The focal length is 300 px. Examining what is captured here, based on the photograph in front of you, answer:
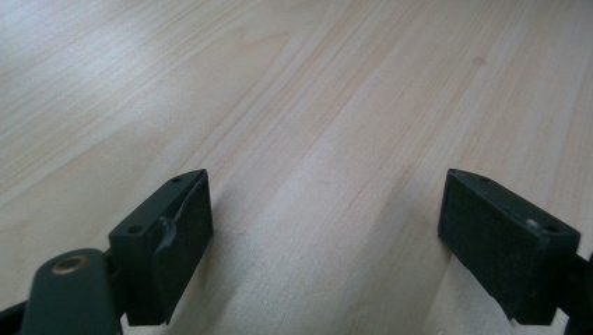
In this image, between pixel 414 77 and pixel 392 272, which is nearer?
pixel 392 272

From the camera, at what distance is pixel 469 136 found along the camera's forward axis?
0.409 feet

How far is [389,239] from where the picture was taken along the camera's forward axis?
0.10 m

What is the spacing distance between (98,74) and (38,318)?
12.7cm

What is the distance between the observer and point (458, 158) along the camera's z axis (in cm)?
11.9

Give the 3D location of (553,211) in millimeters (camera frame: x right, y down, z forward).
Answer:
(92, 16, 108)

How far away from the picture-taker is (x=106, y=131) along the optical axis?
0.412 ft

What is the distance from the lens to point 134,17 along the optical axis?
16.1cm

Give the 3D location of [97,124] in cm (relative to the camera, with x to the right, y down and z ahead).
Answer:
(-8.4, -1.8, 12.7)

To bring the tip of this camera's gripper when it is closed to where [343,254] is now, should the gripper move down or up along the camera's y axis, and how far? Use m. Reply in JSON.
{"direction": "down", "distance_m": 0.022}

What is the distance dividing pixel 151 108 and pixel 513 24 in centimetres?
18.6

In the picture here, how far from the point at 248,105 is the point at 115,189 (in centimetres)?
6.2

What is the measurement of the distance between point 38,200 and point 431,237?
0.467 ft

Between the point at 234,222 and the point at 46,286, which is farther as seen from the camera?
the point at 234,222

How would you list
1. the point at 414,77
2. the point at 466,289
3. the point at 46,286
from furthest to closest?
the point at 414,77 > the point at 466,289 > the point at 46,286

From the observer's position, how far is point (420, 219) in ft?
0.35

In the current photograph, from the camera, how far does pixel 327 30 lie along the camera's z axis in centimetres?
15.6

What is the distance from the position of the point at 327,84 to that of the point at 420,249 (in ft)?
0.26

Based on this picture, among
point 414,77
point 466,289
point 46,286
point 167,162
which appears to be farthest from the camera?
point 414,77

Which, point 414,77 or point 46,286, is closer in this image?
point 46,286

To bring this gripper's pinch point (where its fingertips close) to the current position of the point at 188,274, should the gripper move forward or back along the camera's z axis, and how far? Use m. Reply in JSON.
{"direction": "back", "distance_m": 0.037}

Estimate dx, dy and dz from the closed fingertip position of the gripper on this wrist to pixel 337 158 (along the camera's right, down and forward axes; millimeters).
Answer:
(7, -11, 6)

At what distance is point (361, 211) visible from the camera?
0.11 m

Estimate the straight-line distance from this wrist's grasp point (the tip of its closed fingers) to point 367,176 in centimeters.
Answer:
1.8

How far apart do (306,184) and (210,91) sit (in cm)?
6.3

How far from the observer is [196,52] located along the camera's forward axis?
0.15 m

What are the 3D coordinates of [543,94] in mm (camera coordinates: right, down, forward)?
(111, -33, 135)
